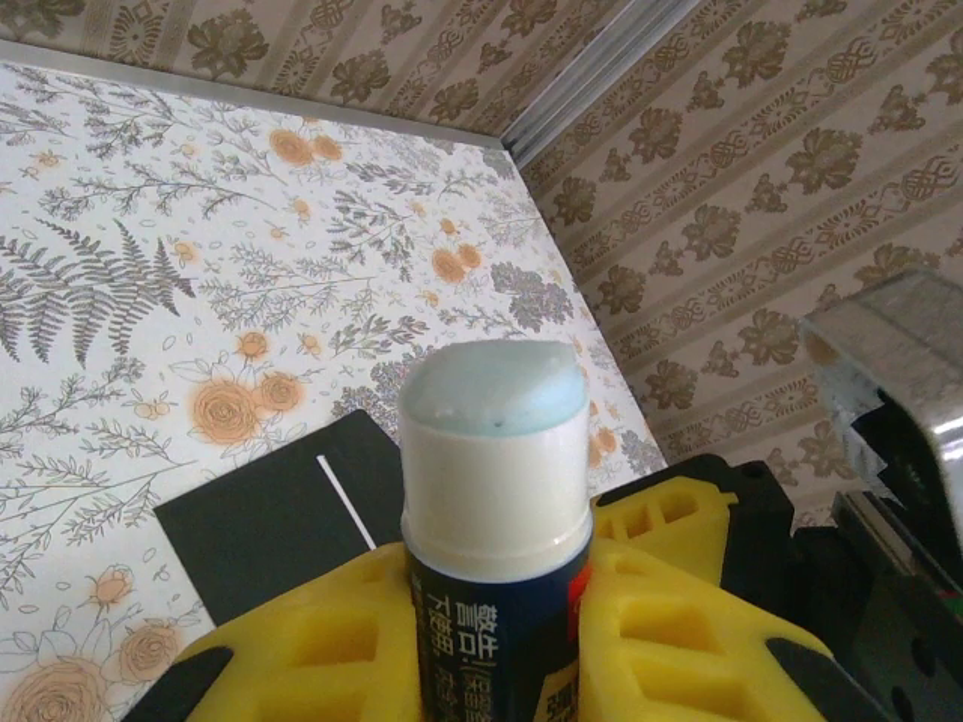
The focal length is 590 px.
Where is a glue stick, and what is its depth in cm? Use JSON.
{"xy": [497, 519], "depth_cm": 6.6}
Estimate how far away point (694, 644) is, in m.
0.07
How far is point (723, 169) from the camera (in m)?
0.67
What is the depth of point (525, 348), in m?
0.07
